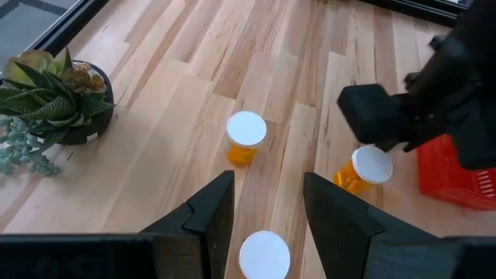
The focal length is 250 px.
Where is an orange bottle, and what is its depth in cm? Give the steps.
Pixel: (246, 127)
Edges: (229, 138), (263, 138)
Size in pixels = 263 - 229 = 34 px
Physical size ≈ 3.8 cm
Depth = focal length · physical size / size in pixels = 250 · 3.8 / 34 = 27.9 cm
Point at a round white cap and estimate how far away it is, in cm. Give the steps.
Pixel: (264, 254)
Edges: (239, 254), (289, 254)
Size in pixels = 289 - 239 = 50 px
Physical size ≈ 4.4 cm
Depth = focal length · physical size / size in pixels = 250 · 4.4 / 50 = 22.0 cm
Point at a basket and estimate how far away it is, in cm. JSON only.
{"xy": [453, 189], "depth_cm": 30.7}
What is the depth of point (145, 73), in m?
0.377
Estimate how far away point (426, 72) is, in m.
0.228
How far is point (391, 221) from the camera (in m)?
0.065
